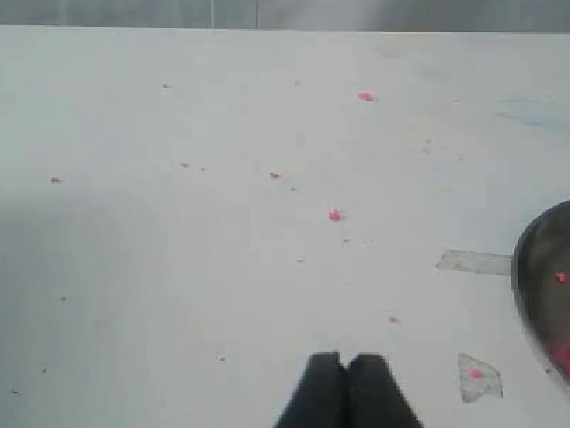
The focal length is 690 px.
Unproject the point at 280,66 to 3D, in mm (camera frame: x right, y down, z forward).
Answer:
(-4, -137, 647)

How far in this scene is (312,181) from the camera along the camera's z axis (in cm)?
47.7

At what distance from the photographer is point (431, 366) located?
13.27 inches

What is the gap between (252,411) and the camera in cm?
31.2

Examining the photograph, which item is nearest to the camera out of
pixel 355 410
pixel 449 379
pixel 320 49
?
pixel 355 410

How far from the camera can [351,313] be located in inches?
14.43

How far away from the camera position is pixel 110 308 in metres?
0.364

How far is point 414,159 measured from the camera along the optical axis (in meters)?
0.512

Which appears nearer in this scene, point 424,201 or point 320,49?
point 424,201

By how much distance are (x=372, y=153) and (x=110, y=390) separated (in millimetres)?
272

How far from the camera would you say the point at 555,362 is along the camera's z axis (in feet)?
1.088

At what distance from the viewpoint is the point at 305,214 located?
442 mm

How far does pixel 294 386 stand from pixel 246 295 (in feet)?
0.222

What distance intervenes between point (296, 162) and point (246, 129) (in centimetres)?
6.0

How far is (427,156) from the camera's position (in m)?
0.516

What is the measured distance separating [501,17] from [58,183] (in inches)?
20.95

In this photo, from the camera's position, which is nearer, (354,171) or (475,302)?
(475,302)

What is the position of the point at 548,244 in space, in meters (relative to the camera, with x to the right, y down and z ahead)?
(0.163, 0.019, 0.417)

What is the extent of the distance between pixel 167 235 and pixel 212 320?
0.079m

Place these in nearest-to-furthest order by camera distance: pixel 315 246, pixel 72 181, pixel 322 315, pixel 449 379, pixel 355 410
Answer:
pixel 355 410, pixel 449 379, pixel 322 315, pixel 315 246, pixel 72 181

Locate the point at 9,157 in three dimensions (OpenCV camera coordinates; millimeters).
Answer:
(-182, -37, 479)

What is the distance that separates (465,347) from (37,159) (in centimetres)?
30.7

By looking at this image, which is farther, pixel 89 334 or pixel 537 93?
pixel 537 93
